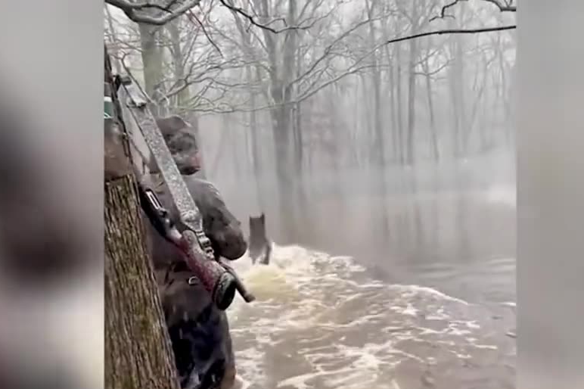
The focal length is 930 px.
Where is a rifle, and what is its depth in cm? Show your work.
Position in the image: (186, 213)
Endpoints: (113, 79), (227, 307)
Size in the image = sqrt((227 - 113)**2 + (307 - 79)**2) = 255 px
Real size ~ 112.7 cm
Depth = focal length * real size / size in the image = 930 * 112.7 / 255 = 411.0 cm
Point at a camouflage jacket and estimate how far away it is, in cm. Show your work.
Position in the image: (172, 258)
Endpoints: (171, 320), (202, 175)
Size in the image = sqrt((202 - 171)**2 + (320 - 175)**2) = 148 px
Real size ~ 65.6 cm
Depth = focal length * real size / size in the image = 930 * 65.6 / 148 = 412.2 cm
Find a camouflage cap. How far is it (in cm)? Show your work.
Position in the image: (179, 144)
Endpoints: (169, 116), (191, 172)
Size in the image = sqrt((191 - 169)**2 + (172 - 116)**2) = 60 px
Real size ~ 26.4 cm
Depth = focal length * real size / size in the image = 930 * 26.4 / 60 = 409.2 cm
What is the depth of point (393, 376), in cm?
412.5
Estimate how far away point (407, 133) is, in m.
4.11
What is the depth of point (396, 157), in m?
4.12
